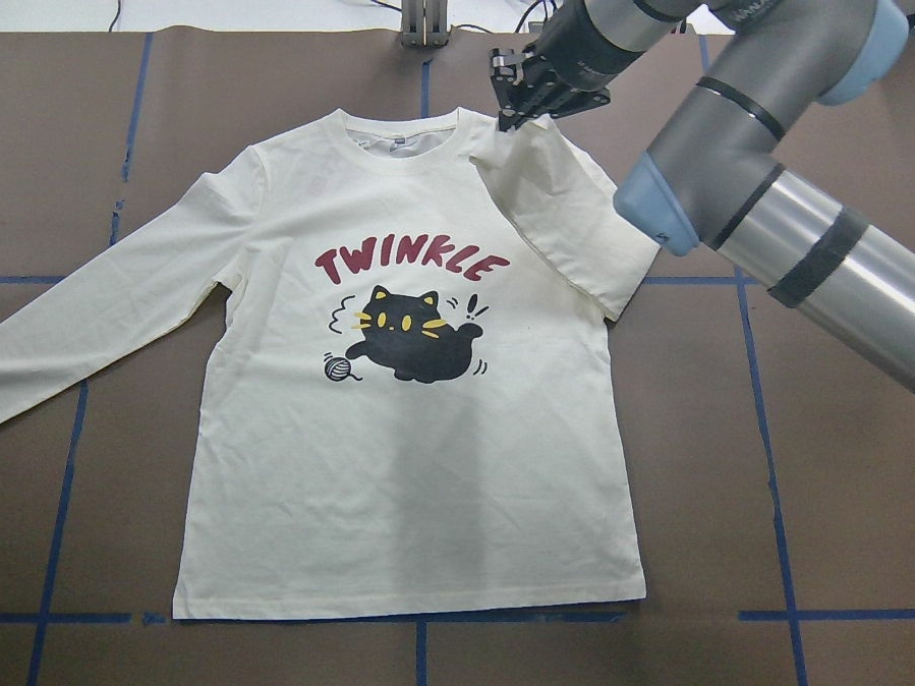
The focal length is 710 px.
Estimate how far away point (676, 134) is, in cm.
51.3
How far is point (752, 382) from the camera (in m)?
0.85
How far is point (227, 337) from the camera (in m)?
0.85
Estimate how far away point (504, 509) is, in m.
0.79
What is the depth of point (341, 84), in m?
1.01
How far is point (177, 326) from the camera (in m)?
0.87
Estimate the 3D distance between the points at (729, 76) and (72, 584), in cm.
78.5
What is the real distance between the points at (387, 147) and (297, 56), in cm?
20.9
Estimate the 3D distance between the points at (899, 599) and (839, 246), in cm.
49.4
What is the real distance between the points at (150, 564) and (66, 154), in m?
0.57
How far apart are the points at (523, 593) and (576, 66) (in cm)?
52.0
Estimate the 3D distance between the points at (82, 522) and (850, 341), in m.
0.77
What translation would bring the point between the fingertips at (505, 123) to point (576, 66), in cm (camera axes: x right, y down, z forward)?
4.4, 0.4, -14.8
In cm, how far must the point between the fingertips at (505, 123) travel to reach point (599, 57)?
17.5
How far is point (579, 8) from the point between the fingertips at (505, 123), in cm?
18.6
